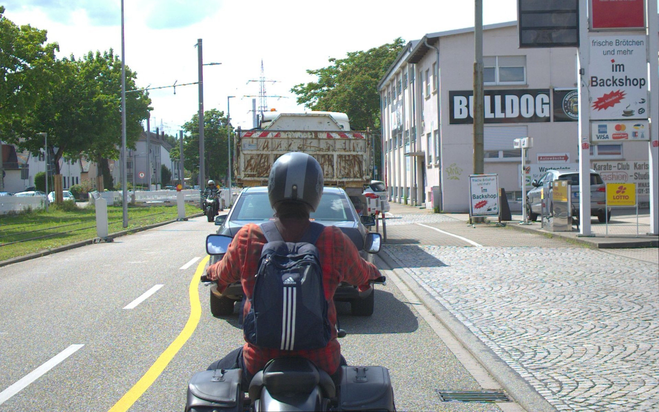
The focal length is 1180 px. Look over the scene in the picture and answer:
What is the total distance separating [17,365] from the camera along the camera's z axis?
9.96m

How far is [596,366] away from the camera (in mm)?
9438

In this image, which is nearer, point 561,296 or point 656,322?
point 656,322

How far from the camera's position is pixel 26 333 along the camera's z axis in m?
12.2

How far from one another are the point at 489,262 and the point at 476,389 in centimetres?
1221

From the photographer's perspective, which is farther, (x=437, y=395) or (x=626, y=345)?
(x=626, y=345)

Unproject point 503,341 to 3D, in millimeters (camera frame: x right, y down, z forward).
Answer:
(1650, 1303, 11027)

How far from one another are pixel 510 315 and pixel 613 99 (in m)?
13.6

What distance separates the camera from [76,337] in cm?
1169

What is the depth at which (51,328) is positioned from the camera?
12438 mm

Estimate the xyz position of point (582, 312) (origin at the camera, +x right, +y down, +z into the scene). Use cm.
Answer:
(283, 123, 1306)

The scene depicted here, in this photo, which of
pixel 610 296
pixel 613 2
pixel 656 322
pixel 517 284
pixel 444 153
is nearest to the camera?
pixel 656 322

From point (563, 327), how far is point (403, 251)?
41.7ft

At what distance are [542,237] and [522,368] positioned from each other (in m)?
18.0

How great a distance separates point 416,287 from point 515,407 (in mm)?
8814

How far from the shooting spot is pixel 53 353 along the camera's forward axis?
10681 millimetres

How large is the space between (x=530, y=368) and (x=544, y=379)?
0.65 m

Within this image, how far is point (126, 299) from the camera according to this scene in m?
15.2

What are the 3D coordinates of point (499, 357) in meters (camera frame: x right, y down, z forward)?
(1.50, 1.34, 10.19)

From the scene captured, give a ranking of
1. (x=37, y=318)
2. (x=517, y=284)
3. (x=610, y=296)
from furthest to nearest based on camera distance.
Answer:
1. (x=517, y=284)
2. (x=610, y=296)
3. (x=37, y=318)

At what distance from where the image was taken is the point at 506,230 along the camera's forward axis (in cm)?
3137

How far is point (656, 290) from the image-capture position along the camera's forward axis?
15.0m

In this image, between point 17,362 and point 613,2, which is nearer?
point 17,362
